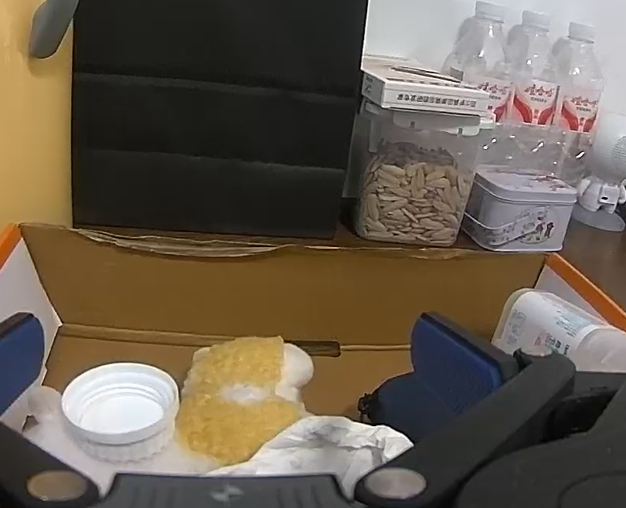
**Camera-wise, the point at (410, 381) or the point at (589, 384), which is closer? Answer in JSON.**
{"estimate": "point at (589, 384)"}

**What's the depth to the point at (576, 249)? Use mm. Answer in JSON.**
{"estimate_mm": 571}

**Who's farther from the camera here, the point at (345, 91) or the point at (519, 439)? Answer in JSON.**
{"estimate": "point at (345, 91)"}

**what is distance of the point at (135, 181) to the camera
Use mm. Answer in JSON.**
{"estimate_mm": 460}

